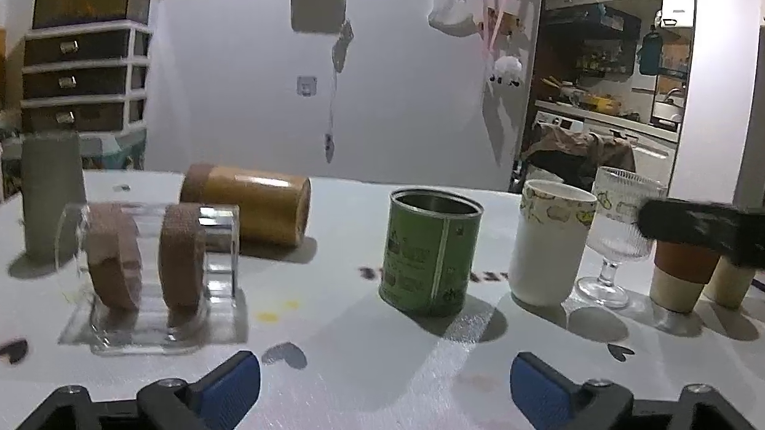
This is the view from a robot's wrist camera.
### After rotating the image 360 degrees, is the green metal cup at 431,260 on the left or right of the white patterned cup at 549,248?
Left

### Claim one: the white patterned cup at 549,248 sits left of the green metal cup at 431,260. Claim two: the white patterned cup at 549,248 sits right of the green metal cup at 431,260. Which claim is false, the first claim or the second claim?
The first claim

